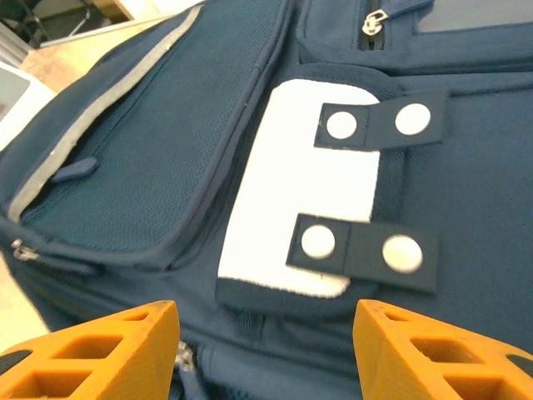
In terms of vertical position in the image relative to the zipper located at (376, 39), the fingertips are further down.
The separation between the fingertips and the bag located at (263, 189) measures 79 mm.
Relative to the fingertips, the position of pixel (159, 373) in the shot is lower.
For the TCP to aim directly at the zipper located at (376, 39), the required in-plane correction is 61 mm right and 70 mm up.
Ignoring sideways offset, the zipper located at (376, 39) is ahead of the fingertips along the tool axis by 137 mm.
